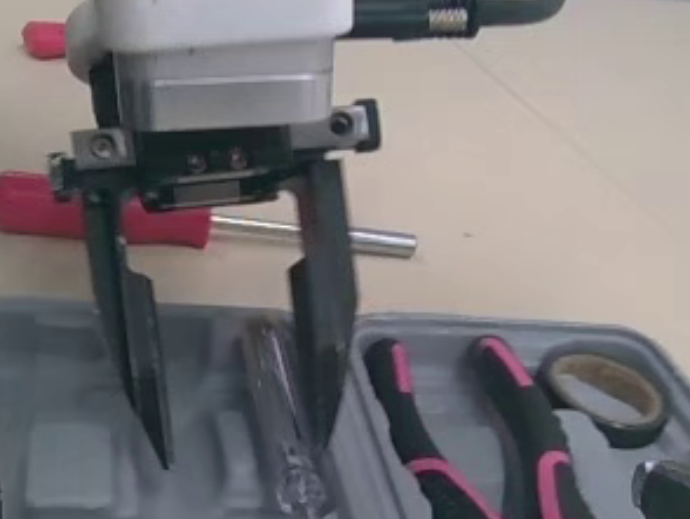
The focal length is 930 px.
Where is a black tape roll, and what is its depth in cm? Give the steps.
Position in the image: (576, 372)
Endpoints: (552, 353), (660, 431)
Size in the image = √((660 - 552)² + (431 - 353)²) = 133 px
Real size ≈ 4.4 cm
Distance from the camera = focal length · real size / size in the image = 930 · 4.4 / 133 = 30.8 cm
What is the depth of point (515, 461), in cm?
27.1
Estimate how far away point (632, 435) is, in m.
0.29
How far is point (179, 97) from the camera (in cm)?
17.0
